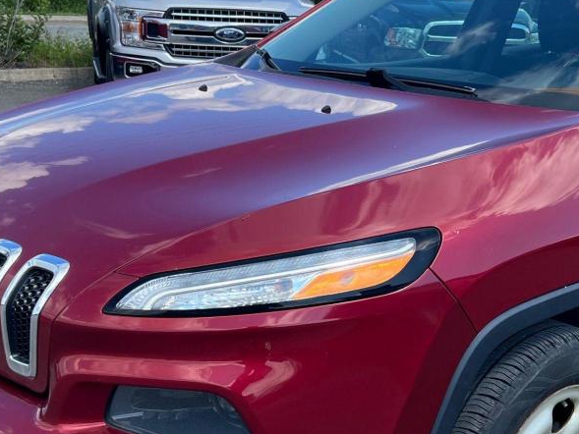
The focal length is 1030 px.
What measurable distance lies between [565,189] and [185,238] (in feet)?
2.85

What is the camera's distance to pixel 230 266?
77.1 inches

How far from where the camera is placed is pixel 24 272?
2.09 metres

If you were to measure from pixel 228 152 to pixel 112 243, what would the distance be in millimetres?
423

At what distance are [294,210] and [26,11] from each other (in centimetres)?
1186

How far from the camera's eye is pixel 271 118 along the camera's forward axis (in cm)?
264

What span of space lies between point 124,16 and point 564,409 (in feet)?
25.4

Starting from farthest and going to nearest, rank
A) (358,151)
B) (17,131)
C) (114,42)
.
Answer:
(114,42) > (17,131) > (358,151)

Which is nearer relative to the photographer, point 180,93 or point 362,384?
point 362,384

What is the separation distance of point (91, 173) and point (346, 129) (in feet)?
1.95

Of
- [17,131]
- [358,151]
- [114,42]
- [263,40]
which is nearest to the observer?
[358,151]

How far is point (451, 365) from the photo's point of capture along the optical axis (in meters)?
2.04

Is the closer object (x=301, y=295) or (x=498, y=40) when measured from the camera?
(x=301, y=295)

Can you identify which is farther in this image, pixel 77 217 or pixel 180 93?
pixel 180 93

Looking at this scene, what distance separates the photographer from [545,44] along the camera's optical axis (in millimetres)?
2963

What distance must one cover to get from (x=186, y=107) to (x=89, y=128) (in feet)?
0.92

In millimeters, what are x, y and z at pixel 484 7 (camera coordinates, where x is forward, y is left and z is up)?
(3326, -633, 684)

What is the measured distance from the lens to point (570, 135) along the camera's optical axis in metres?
2.38

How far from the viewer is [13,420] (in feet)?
6.78

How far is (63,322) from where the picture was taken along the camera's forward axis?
1983mm

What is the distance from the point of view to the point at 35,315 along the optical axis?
2030mm

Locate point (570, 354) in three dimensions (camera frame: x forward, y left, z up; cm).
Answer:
(225, -63, -31)

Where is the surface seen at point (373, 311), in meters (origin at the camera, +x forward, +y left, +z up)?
(1.93, -0.16, -0.18)
